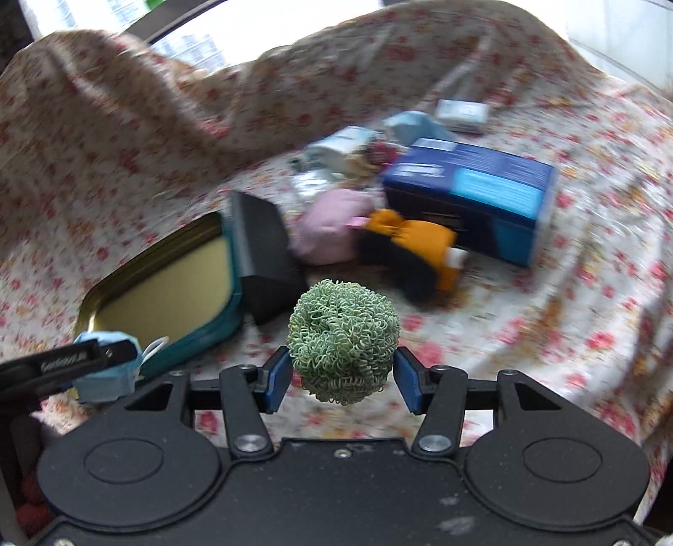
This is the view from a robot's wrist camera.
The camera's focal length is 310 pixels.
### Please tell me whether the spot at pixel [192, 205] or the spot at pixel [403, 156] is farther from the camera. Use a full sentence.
Of the spot at pixel [192, 205] and the spot at pixel [403, 156], the camera is farther from the spot at pixel [192, 205].

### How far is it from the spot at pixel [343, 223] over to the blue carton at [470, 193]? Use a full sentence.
The distance separating the spot at pixel [343, 223] and the blue carton at [470, 193] is roughly 11.3 centimeters.

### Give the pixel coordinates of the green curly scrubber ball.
[343, 340]

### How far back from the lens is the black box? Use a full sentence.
The camera sees the black box at a depth of 28.2 centimeters.

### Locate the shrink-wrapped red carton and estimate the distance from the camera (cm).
I can't tell, because I don't see any shrink-wrapped red carton.

